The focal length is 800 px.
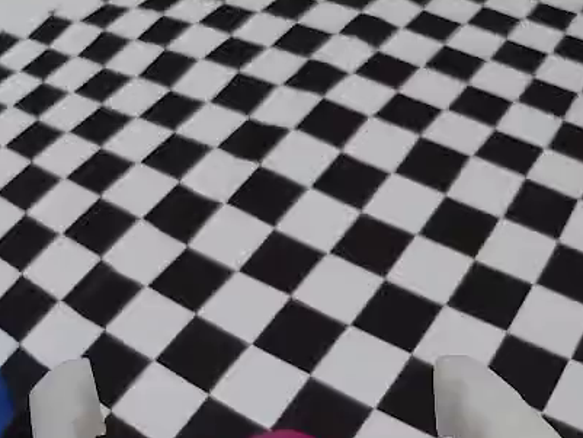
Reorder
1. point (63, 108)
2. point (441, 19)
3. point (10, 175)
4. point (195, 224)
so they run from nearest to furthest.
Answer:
point (195, 224), point (10, 175), point (63, 108), point (441, 19)

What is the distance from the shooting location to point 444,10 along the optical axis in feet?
1.11

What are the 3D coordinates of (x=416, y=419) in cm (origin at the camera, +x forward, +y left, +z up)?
(20.2, -3.2, -5.2)

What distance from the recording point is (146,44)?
0.34 metres

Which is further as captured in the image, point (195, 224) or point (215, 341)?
point (195, 224)

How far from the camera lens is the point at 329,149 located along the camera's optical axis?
27.7 centimetres

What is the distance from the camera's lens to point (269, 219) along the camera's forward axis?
256mm

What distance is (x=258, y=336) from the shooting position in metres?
0.23

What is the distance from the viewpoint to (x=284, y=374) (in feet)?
0.71

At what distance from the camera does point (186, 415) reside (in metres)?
0.21

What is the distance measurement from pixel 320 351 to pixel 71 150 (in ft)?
0.43

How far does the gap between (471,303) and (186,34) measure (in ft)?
0.60

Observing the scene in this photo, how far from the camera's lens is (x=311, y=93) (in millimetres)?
299

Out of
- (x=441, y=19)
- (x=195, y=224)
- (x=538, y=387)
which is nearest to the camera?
(x=538, y=387)

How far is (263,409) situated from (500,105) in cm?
15.0

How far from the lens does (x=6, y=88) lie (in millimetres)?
325

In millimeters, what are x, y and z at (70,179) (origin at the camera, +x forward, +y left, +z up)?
(277, 80, 14)

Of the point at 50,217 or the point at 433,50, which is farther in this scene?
the point at 433,50

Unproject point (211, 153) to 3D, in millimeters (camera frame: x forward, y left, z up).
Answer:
(280, 28, 23)

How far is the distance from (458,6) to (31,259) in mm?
213

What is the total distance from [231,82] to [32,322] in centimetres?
12.7

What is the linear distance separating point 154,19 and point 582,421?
25.4cm

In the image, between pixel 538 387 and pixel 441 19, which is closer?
pixel 538 387
